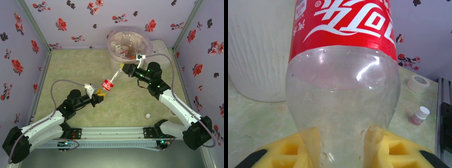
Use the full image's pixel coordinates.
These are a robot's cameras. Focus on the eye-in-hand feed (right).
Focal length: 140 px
[request] From the image, estimate how long the small bottle at x=419, y=116 really is.
1. 11.1 centimetres
2. 7.9 centimetres
3. 5.6 centimetres
[reply] 3. 5.6 centimetres
